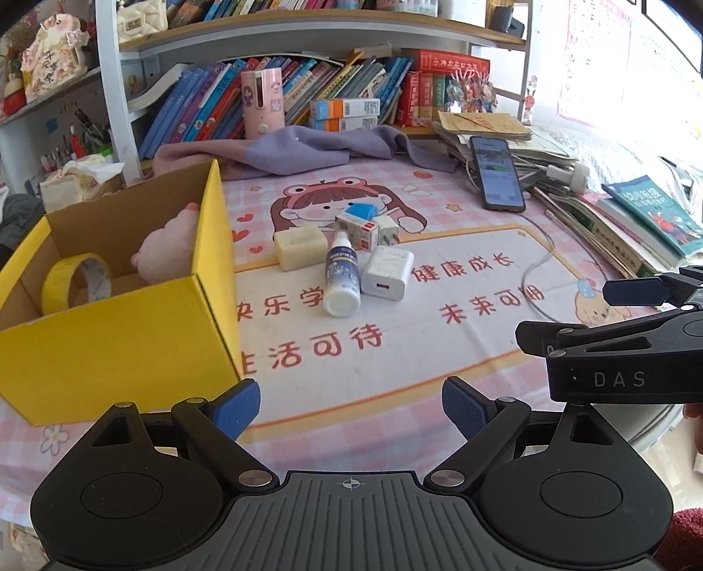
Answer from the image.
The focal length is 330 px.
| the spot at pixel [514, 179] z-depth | 48.3 centimetres. |
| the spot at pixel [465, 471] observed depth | 6.1 centimetres. |
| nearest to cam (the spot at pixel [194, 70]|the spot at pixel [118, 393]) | The spot at pixel [118, 393]. |
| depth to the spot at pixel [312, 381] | 25.2 centimetres. |
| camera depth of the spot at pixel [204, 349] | 19.3 centimetres. |
